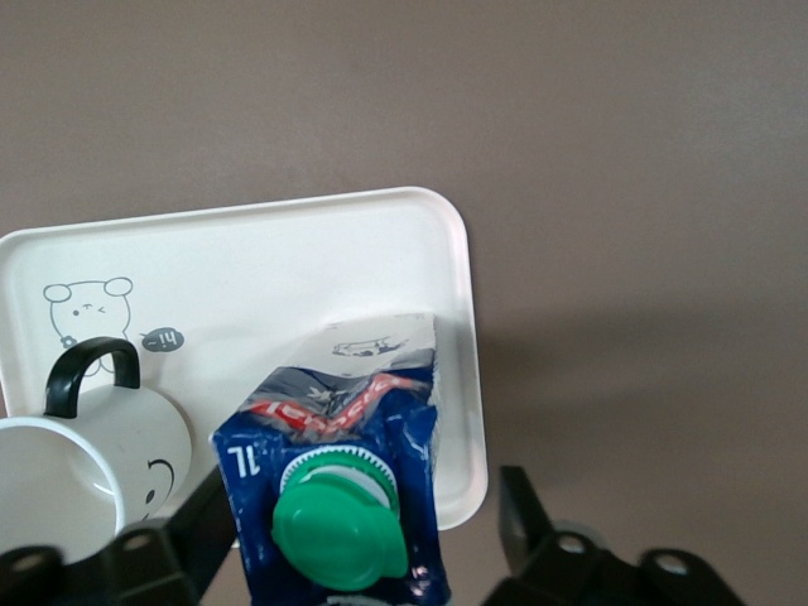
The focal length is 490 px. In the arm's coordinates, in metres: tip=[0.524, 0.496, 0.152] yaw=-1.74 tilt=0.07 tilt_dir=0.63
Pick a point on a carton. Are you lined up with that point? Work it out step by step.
Carton: pixel (341, 480)
Where the gripper would land: (375, 482)
Gap right in the image ≈ -0.003 m
Gap up in the image ≈ 0.021 m
Image right, in the arm's axes = (cos(yaw), sin(yaw)) = (cos(-1.74), sin(-1.74)) = (-0.168, -0.986)
Image up, in the arm's axes = (-sin(yaw), cos(yaw)) = (0.986, -0.168)
Move = gap right × image right + gap up × image up = -0.003 × (-0.168, -0.986) + 0.021 × (0.986, -0.168) = (0.021, -0.001) m
New position = tip + move = (0.524, 0.496) + (0.021, -0.001) = (0.545, 0.495) m
Distance to move = √(0.021² + (-0.001)²) = 0.021 m
Lined up (within 0.02 m)? 0.021 ≥ 0.02, so no
